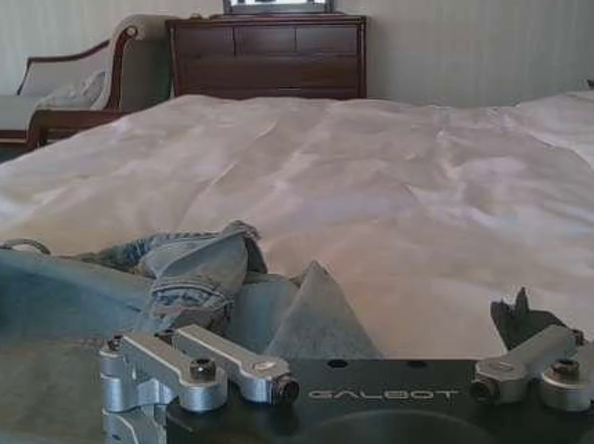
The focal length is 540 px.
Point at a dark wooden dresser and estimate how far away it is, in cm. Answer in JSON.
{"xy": [306, 53], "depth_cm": 312.7}
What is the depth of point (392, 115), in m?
1.481
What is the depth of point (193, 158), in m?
1.000
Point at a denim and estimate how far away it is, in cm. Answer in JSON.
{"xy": [7, 325], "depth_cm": 49.0}
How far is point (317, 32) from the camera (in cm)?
309.1
